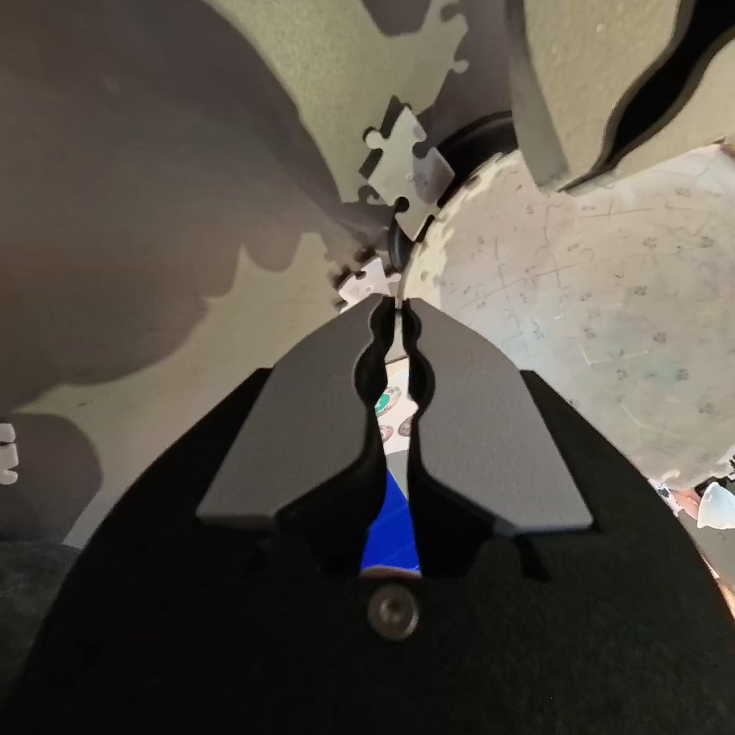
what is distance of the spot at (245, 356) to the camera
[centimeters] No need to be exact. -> 19 centimetres
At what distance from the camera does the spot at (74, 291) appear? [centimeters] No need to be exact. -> 13 centimetres
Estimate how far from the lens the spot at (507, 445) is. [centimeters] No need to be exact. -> 8 centimetres
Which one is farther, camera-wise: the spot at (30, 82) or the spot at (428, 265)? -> the spot at (428, 265)
